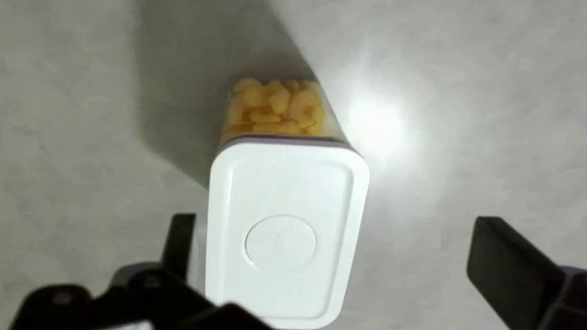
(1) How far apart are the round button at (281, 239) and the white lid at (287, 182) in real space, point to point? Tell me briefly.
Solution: My estimate is 4.7 centimeters.
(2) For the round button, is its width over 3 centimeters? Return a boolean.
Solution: true
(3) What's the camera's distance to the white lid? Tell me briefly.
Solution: It's 33.3 centimeters away.
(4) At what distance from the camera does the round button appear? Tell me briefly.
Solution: 35.6 centimeters or so.
